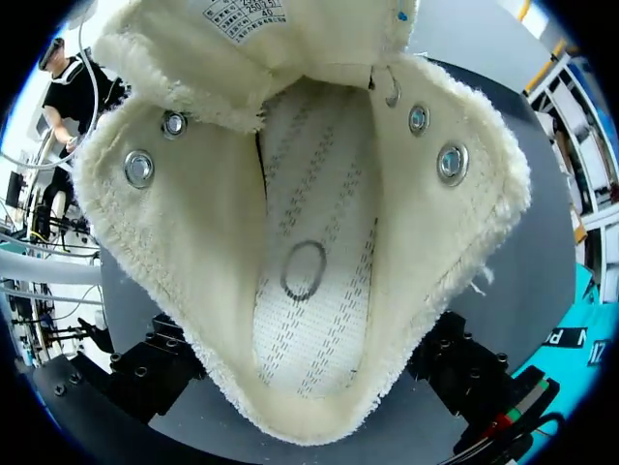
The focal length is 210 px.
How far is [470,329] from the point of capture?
105 mm

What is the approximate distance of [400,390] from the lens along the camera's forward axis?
0.328 ft
